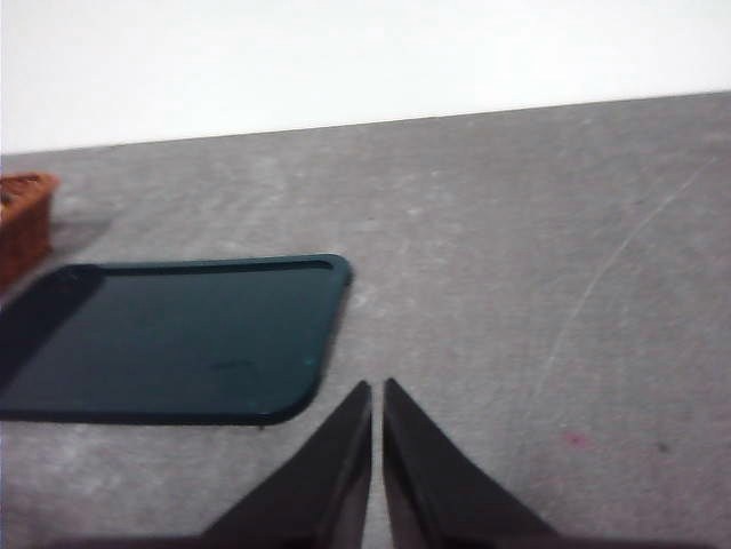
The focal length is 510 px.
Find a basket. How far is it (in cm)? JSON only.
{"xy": [23, 224], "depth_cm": 43.8}
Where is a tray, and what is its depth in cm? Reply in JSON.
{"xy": [171, 336], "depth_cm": 35.2}
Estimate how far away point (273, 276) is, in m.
0.401
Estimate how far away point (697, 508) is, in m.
0.211
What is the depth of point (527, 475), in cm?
23.5
